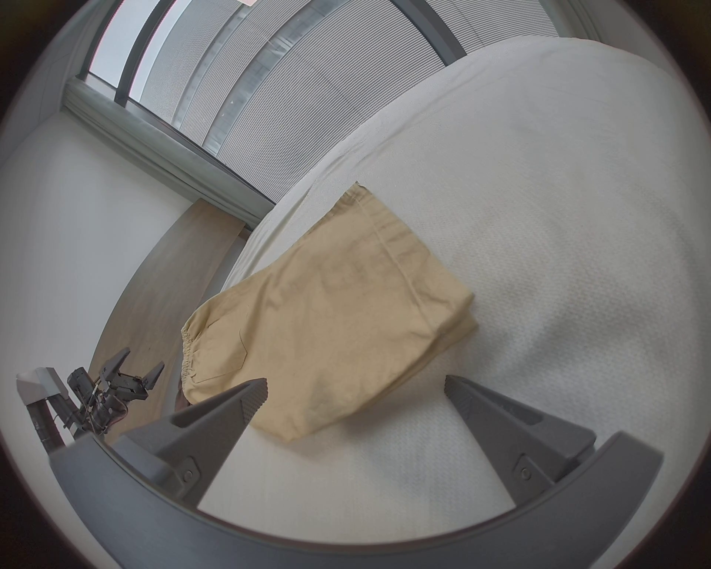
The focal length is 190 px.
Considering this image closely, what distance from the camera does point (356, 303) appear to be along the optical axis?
0.14 meters

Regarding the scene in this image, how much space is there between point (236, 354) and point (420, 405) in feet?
0.89

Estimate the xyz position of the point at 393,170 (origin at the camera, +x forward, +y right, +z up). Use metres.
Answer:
(0.221, 0.050, 0.147)

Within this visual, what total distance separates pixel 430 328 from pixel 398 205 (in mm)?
132

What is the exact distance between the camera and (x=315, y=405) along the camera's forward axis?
0.327 feet

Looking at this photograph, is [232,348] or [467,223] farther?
[232,348]

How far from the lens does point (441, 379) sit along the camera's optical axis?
0.08 metres

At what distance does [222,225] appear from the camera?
3.593ft

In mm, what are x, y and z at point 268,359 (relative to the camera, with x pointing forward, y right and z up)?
(194, -95, -81)

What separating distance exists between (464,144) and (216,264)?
124.9 centimetres

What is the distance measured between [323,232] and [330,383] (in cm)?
19.7

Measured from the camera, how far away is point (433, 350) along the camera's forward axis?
0.288 ft

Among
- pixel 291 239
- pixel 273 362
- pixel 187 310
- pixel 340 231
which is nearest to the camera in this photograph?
pixel 273 362

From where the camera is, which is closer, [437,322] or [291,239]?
[437,322]

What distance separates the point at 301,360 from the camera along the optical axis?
0.15m

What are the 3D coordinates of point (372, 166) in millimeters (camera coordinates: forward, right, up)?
(279, 29, 193)

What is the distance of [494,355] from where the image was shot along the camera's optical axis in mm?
69

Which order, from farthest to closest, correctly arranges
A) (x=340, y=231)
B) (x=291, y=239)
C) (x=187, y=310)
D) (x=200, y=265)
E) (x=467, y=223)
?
(x=200, y=265) > (x=187, y=310) > (x=291, y=239) > (x=340, y=231) > (x=467, y=223)

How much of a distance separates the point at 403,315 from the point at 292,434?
96 millimetres

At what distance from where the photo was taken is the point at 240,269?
789 millimetres

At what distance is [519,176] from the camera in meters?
0.09

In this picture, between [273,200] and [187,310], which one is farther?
[273,200]

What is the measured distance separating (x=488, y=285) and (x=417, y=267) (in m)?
0.04
